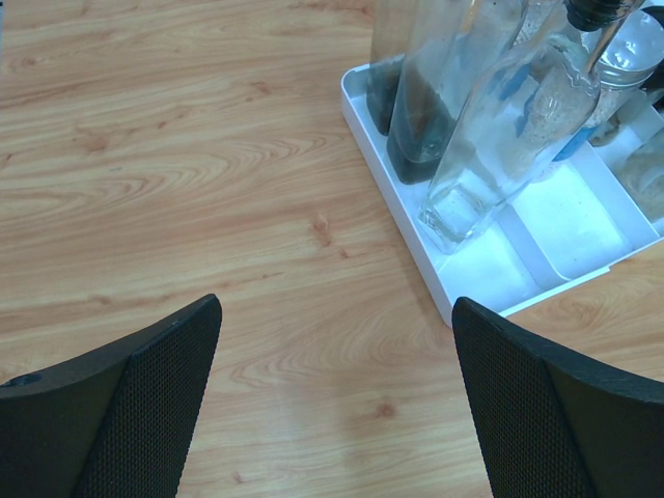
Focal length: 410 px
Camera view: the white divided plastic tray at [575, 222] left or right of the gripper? Right
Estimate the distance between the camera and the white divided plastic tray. About 38.2 cm
